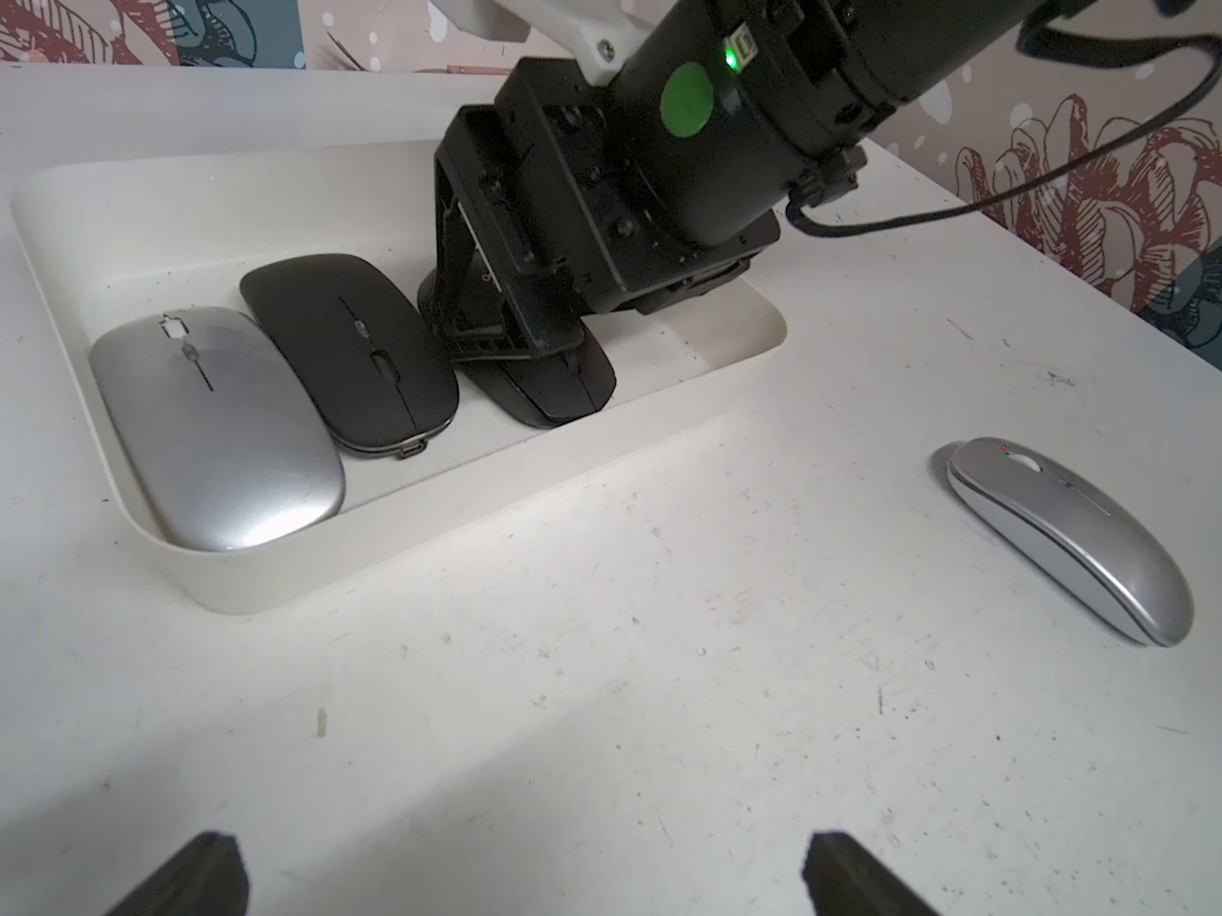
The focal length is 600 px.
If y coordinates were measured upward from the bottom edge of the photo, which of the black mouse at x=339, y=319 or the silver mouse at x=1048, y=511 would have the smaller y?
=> the silver mouse
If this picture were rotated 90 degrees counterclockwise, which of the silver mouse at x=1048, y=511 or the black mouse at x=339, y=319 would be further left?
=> the black mouse
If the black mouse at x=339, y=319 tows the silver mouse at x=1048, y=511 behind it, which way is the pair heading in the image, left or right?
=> left
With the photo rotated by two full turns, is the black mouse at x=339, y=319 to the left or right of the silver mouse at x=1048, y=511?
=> left
